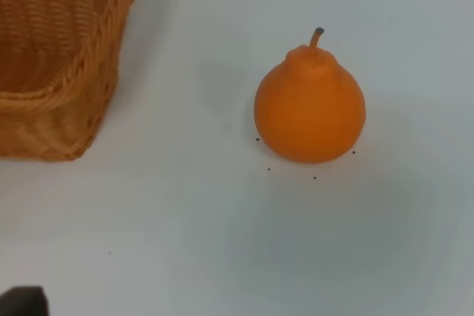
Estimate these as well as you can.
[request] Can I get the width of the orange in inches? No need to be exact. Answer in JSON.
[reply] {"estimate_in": 3}
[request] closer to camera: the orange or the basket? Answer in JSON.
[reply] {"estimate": "orange"}
